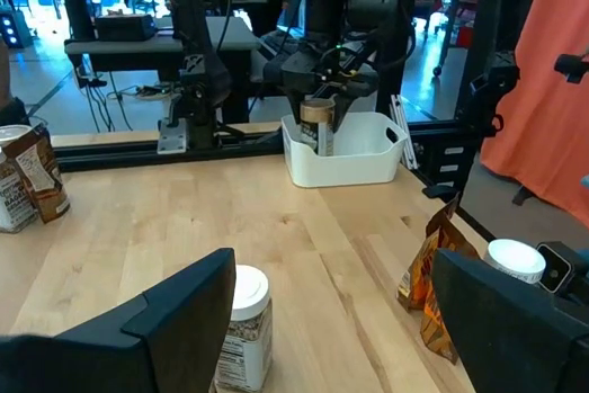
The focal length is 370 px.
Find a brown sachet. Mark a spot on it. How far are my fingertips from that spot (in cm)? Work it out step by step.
Where the fingertips would meet: at (334, 270), depth ≈ 11.0 cm
Brown sachet: at (30, 153), depth ≈ 46.5 cm
Ahead = object depth - fingertip depth = 46.5 - 11.0 = 35.5 cm
Right of the fingertips ≈ -35.7 cm
Down from the fingertips ≈ -8.7 cm
Straight-line distance = √(ahead² + right² + down²) = √(35.5² + (-35.7)² + (-8.7)²) = 51.1 cm
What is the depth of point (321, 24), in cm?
51.5
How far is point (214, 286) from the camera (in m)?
0.086
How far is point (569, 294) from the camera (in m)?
0.392
